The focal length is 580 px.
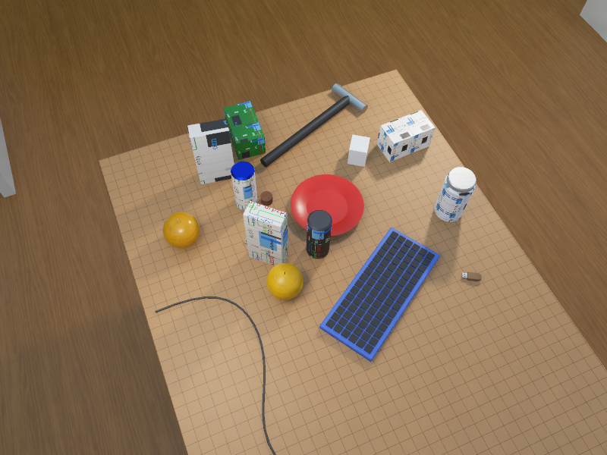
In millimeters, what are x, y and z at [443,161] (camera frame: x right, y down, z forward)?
(356, -167, 1466)

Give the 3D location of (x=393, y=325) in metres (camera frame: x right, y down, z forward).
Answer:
(0.191, 0.209, 1.224)

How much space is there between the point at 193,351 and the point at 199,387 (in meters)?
0.076

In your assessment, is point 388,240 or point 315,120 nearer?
point 388,240

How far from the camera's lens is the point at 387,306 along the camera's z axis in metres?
1.242

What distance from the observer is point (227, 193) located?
1407 mm

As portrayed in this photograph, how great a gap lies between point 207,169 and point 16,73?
170.2 cm

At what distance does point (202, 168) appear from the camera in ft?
4.484

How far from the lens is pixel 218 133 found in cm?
127.7

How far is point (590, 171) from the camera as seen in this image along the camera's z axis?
234.7 centimetres

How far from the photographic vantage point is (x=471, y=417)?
3.747ft

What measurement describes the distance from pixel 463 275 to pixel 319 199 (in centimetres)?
37.9

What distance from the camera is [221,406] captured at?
1147 mm

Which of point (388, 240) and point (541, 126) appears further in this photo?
point (541, 126)

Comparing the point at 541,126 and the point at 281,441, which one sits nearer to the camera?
the point at 281,441

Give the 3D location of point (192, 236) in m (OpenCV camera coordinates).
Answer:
(-0.248, 0.019, 1.283)

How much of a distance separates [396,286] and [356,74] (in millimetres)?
1574

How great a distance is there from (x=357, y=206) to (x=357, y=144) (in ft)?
0.525

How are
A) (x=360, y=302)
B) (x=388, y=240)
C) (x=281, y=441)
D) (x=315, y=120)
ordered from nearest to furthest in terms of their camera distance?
(x=281, y=441)
(x=360, y=302)
(x=388, y=240)
(x=315, y=120)

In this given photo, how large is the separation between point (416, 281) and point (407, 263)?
0.048 metres

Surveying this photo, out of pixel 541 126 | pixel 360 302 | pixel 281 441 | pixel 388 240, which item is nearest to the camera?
pixel 281 441

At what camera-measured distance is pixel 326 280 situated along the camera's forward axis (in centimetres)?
129.0

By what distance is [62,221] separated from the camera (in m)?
2.192
